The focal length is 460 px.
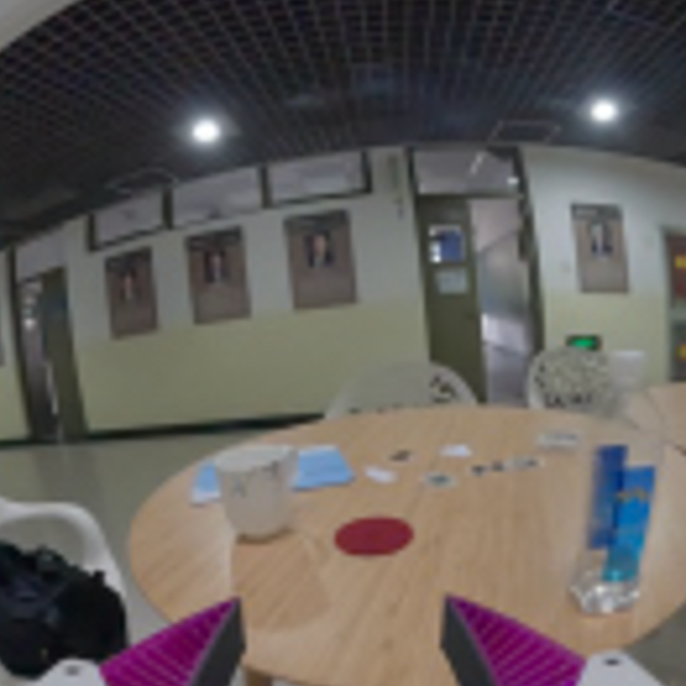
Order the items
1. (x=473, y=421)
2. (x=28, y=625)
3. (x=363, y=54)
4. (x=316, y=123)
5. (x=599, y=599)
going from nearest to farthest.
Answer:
(x=599, y=599) < (x=28, y=625) < (x=473, y=421) < (x=363, y=54) < (x=316, y=123)

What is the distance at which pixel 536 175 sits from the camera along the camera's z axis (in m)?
3.844

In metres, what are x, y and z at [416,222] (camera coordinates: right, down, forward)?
(0.644, -1.096, 3.982)

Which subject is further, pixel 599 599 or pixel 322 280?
pixel 322 280

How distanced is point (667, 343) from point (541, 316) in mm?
1522

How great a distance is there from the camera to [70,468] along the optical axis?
343.0cm

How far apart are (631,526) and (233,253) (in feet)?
13.515

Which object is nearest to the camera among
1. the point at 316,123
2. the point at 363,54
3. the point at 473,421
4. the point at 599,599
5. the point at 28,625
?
the point at 599,599

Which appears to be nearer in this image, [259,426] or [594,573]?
[594,573]

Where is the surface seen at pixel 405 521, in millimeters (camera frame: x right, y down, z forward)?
(78, 215, 527)

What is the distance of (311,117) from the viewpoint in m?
3.035

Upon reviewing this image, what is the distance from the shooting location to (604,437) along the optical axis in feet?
0.966

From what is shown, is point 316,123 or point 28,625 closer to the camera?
point 28,625

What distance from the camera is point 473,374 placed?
4.097 m

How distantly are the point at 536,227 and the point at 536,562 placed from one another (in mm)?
4070

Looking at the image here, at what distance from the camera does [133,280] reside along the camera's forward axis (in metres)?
4.186

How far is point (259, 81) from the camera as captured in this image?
7.700 feet

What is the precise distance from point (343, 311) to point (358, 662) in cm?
381.3

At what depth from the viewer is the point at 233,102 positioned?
2.573 meters

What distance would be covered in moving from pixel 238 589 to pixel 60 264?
4954mm

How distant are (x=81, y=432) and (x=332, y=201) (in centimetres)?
353.1

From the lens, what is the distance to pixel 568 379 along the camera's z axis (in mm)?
1747

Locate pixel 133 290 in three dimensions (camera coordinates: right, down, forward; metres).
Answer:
(-2.044, -0.591, 4.193)
